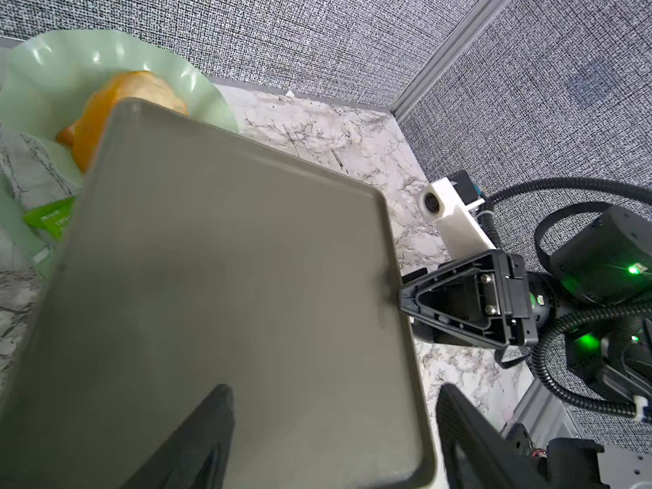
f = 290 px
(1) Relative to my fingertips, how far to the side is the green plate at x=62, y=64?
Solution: 29.5 centimetres to the left
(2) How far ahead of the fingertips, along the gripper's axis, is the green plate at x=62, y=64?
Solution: ~30.6 centimetres
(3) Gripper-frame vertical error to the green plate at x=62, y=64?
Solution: 9.4 centimetres up
